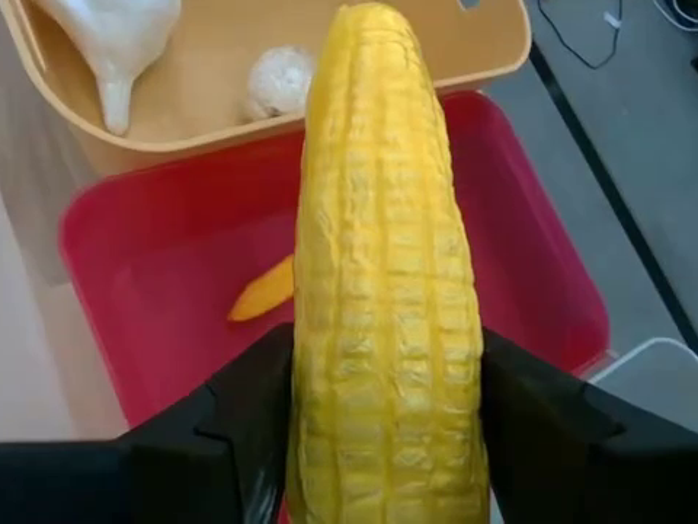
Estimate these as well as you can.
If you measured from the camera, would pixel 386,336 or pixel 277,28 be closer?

pixel 386,336

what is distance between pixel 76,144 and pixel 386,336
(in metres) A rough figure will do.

0.19

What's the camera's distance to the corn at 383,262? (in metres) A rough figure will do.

0.08

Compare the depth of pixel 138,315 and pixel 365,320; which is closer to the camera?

pixel 365,320

